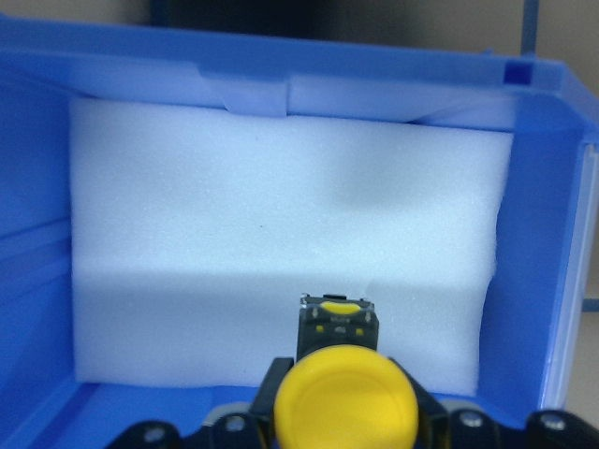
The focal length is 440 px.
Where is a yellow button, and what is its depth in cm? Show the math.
Location: (346, 398)
Edge pixels: (277, 397), (415, 397)
Apparent span = 415 - 277 = 138 px
Real span ~ 3.8 cm
Depth = focal length * real span / apparent span = 440 * 3.8 / 138 = 12.1 cm
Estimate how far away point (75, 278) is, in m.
0.26
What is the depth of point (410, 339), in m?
0.27
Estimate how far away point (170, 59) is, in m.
0.14
